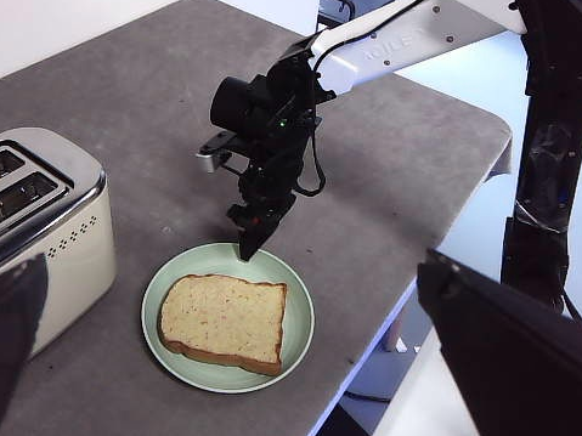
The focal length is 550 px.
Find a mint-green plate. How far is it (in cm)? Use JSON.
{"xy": [218, 258], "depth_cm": 70.8}
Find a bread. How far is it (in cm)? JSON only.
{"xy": [218, 318], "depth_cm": 62.7}
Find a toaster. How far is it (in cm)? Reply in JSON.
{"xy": [45, 207], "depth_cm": 52.6}
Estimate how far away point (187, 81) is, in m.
1.03
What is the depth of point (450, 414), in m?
0.58
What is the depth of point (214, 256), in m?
0.71
